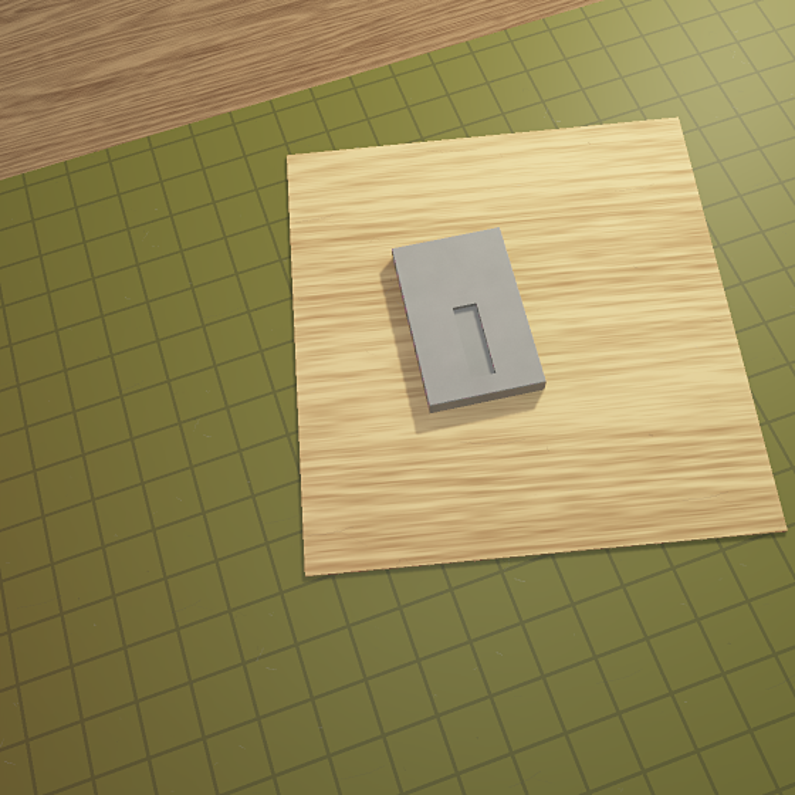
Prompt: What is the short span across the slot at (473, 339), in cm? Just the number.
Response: 1.7

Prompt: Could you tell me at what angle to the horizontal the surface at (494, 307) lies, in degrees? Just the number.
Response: 0

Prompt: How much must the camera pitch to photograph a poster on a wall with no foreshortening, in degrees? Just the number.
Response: 66

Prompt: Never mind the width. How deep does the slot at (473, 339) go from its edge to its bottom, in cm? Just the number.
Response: 0.4

